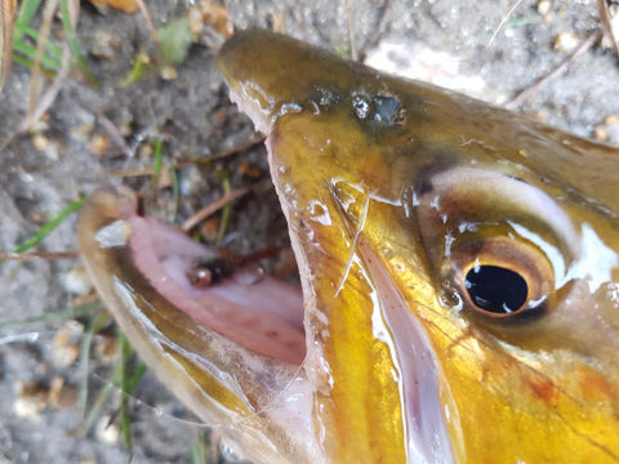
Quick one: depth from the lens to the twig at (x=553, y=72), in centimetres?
It's about 12.5 cm away.
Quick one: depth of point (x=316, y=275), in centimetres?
It's about 7.8 cm away.
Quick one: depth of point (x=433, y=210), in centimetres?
It's about 7.5 cm away.
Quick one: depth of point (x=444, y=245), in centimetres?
It's about 7.5 cm away.
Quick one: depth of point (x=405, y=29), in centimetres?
It's about 12.3 cm away.
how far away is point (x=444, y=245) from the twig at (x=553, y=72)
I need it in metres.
~0.060 m
